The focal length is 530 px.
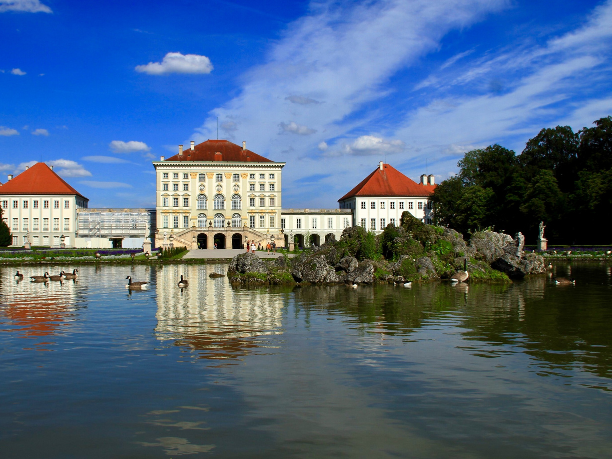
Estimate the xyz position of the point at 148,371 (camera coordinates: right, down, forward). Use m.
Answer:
(-2.50, 2.26, 8.33)

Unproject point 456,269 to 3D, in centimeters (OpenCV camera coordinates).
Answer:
(769, 208, 2796)

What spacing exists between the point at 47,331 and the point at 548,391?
407 inches

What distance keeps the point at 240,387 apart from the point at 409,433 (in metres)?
2.63

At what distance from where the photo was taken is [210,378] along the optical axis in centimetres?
799

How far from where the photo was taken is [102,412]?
6.41m

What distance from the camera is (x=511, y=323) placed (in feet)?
45.0

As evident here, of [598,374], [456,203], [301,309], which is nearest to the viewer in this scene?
[598,374]

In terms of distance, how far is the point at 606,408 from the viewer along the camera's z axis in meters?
6.90

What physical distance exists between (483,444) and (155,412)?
3.78m

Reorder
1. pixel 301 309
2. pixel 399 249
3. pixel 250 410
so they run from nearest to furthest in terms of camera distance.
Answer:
1. pixel 250 410
2. pixel 301 309
3. pixel 399 249

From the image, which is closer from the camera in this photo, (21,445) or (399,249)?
(21,445)

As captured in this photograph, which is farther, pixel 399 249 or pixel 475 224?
pixel 475 224

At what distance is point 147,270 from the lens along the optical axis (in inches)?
1371

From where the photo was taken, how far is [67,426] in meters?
5.92

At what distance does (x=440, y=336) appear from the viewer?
1182cm

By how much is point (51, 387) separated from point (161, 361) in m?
2.00

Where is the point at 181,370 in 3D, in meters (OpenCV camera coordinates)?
(-1.99, 2.26, 8.41)

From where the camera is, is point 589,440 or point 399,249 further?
point 399,249

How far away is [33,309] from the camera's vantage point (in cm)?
1564

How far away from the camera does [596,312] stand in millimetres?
15830

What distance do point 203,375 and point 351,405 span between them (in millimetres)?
2502

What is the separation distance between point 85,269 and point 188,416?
32441 mm
